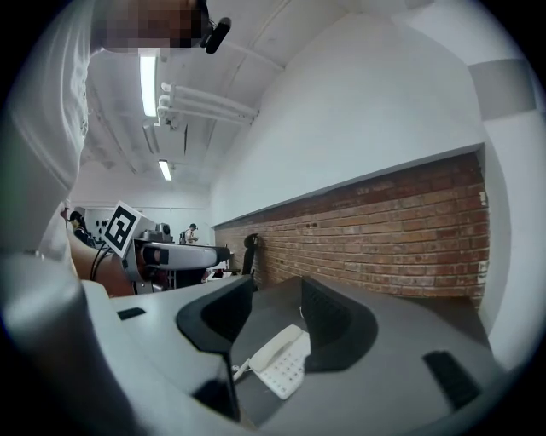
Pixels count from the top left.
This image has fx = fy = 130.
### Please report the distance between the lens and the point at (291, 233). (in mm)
Approximately 1195 mm.

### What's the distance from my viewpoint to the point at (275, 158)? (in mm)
1177 mm.

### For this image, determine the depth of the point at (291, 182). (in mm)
About 1000 mm.

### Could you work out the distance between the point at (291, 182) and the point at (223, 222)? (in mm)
2277 mm or so.

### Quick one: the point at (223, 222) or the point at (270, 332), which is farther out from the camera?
The point at (223, 222), I'd say.

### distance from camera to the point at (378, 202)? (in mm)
616 mm.

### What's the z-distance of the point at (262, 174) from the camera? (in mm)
The point at (262, 174) sits about 1364 mm away.

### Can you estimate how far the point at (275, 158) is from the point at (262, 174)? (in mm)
The distance is about 254 mm.

